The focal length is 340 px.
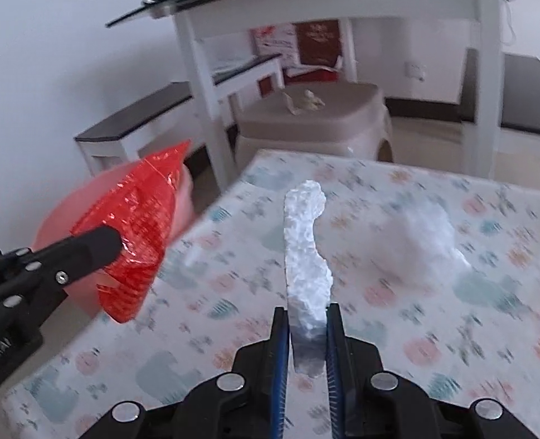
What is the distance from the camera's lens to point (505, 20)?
104.8cm

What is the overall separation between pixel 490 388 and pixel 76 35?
4.415 ft

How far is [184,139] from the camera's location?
4.960 ft

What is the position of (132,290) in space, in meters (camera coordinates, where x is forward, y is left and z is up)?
(0.174, 0.075, -0.038)

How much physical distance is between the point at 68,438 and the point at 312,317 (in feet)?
0.740

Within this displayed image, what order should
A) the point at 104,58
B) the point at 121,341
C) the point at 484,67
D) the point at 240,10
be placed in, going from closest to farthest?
the point at 121,341
the point at 484,67
the point at 240,10
the point at 104,58

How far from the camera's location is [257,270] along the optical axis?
0.979ft

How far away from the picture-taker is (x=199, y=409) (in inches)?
2.72

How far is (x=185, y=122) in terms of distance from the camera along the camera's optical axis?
1.504 m

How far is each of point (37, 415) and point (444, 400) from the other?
307mm

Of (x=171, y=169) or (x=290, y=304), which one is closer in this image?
(x=290, y=304)

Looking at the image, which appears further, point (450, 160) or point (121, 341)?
point (450, 160)

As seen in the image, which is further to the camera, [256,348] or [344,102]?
[344,102]

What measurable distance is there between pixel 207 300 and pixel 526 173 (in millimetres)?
1403

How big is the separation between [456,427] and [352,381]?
0.097 ft

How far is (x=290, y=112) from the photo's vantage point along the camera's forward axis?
2.118 feet

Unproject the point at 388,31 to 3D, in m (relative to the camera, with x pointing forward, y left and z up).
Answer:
(1.459, -0.570, 0.948)

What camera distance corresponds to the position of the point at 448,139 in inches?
56.35

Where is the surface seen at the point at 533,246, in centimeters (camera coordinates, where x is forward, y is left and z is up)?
(23.9, -23.3, -2.3)

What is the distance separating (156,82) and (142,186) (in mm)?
1308

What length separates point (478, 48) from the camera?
1.355 feet

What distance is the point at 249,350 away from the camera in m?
0.097

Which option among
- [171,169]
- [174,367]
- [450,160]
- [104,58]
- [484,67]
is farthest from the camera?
[450,160]
